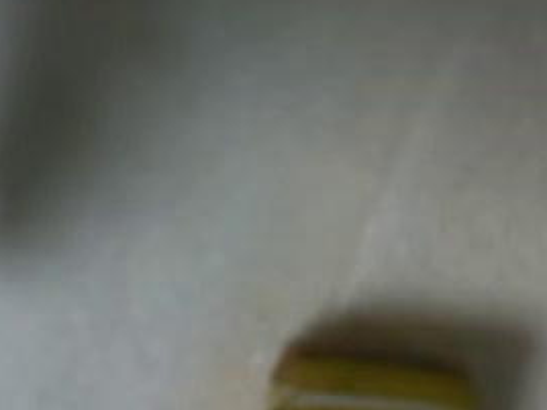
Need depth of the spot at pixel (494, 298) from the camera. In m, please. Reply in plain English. Along the camera's viewing axis, the spot at pixel (494, 298) is 0.154 m out.
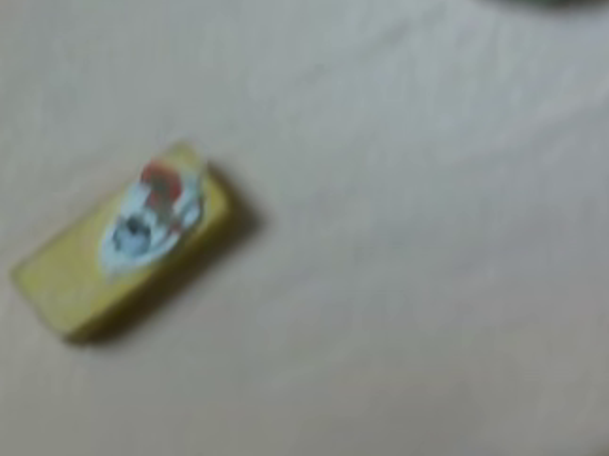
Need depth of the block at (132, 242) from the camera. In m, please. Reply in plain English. Along the camera's viewing axis, the block at (132, 242) is 0.319 m out.
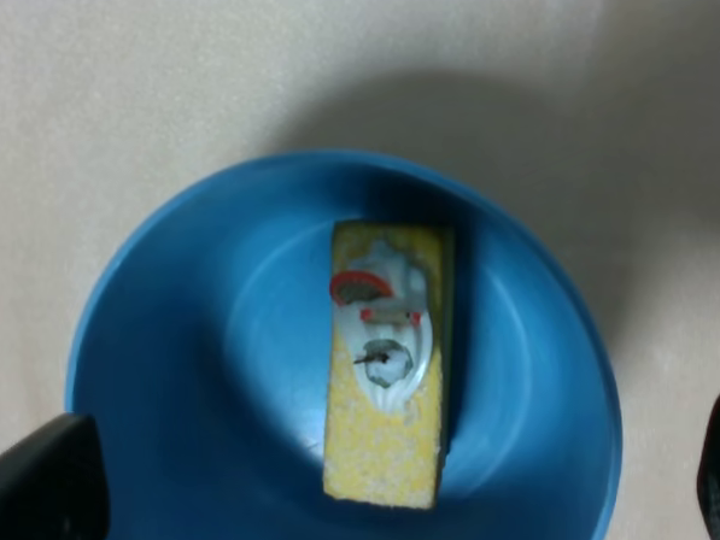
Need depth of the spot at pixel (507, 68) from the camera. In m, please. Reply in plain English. Along the camera's viewing axis, the spot at pixel (507, 68) is 0.184 m out.
